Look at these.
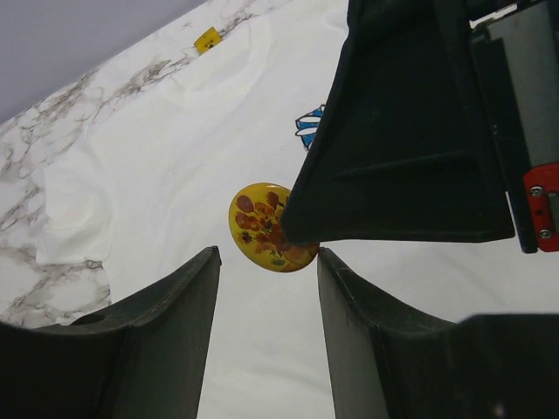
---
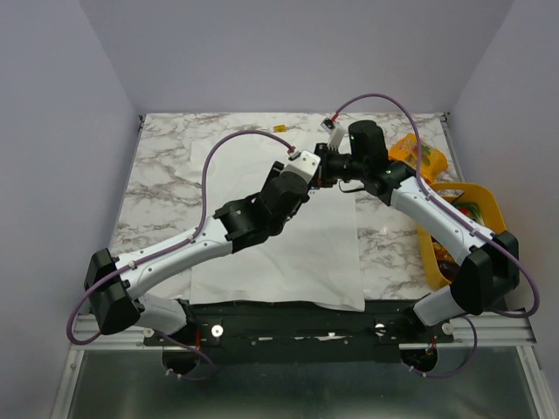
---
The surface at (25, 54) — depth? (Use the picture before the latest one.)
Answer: Maybe 52 centimetres.
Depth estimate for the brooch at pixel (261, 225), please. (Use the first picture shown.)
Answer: It's roughly 15 centimetres from the lens.
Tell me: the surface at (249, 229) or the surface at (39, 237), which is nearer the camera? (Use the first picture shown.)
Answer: That's the surface at (249, 229).
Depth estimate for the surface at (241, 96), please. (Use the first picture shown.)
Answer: Depth: 47 centimetres.
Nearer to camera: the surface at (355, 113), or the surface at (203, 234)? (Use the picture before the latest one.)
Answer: Looks like the surface at (355, 113).
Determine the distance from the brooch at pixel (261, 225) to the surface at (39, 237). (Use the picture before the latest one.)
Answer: I'd say 50 centimetres.
